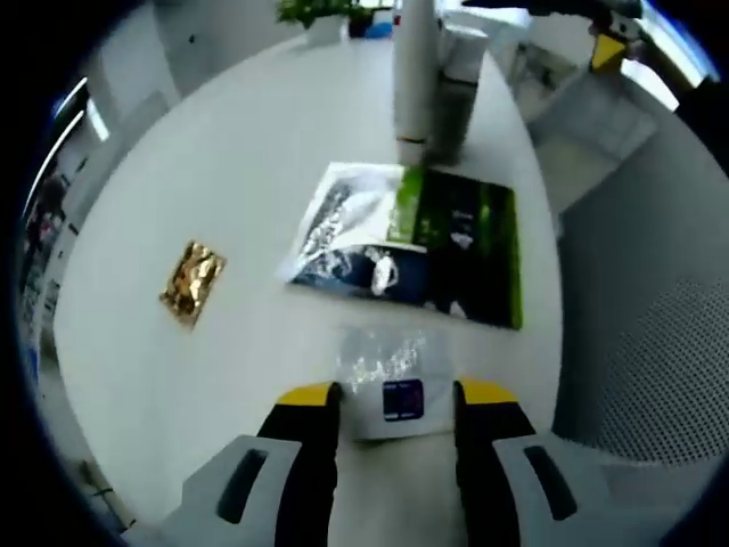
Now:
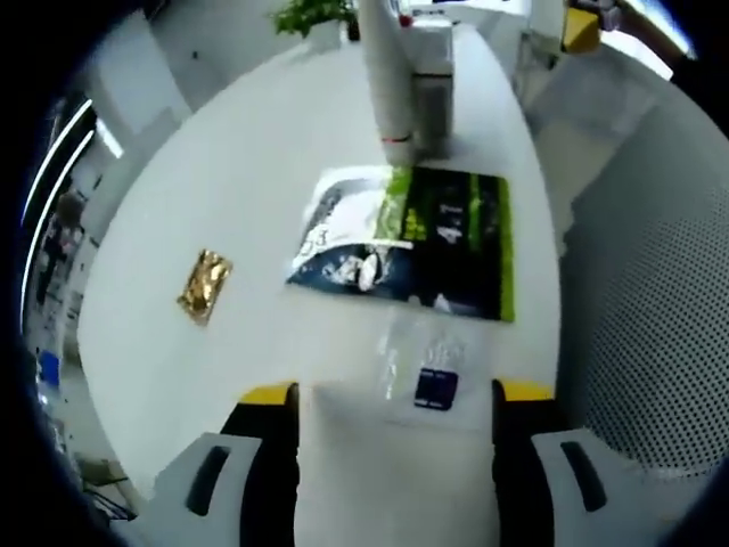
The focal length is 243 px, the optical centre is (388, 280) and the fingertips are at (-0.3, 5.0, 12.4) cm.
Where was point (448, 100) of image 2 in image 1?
[468, 107]
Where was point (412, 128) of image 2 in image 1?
[430, 130]
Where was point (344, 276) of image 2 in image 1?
[355, 278]
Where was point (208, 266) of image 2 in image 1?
[196, 261]
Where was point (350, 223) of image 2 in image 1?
[360, 223]
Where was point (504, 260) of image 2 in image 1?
[512, 269]
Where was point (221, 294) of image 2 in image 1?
[211, 292]
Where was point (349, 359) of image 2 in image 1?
[358, 366]
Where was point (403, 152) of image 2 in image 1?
[416, 154]
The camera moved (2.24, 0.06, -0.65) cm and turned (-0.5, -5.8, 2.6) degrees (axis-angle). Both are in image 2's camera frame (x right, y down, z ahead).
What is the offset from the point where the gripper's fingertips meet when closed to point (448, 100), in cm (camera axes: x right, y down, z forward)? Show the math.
Match in image 1: (468, 107)
Lens distortion: too large to triangulate
Estimated depth ≈ 13.5 cm
Right of the camera ≈ 4.3 cm
Down from the camera ≈ -12.9 cm
From the fingertips = (right, down, depth) - fingertips = (4.3, -12.9, 13.5) - (-0.3, 5.0, 12.4) = (4.6, -17.9, 1.1) cm
Between the fingers? no
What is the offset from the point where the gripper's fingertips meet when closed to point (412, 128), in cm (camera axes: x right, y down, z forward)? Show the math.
Match in image 1: (430, 130)
Lens distortion: large, but it has little effect on this depth
Corrected for the turn = (430, 130) rotated by (0.5, 5.8, -2.6) degrees = (449, 121)
Shift in x = 449 - 412 = 37 px
Pixels from centre = 449 - 388 = 61 px
Depth = (focal length × move right - pixels from centre × move ahead) / shift = (243 × 2.24 - 61 × (-0.65)) / 37 = (544.32 - (-39.65)) / 37 = 583.97 / 37 = 15.8 cm
Right of the camera ≈ 1.8 cm
Down from the camera ≈ -11.6 cm
From the fingertips = (right, down, depth) - fingertips = (1.8, -11.6, 15.8) - (-0.3, 5.0, 12.4) = (2.1, -16.6, 3.4) cm
Between the fingers? no
